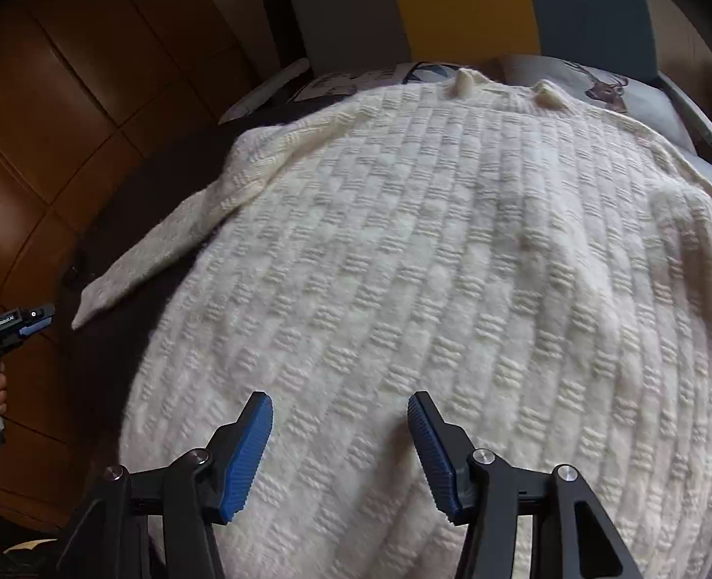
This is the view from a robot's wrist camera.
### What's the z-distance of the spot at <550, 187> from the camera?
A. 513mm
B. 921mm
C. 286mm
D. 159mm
D

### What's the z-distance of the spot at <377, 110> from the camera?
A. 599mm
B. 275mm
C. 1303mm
B

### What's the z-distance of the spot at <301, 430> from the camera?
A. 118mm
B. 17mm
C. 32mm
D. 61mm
A

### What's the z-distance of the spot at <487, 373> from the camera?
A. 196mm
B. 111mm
B

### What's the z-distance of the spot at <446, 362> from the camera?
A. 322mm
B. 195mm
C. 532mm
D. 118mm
D

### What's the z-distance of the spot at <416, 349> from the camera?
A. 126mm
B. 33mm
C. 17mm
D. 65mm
A

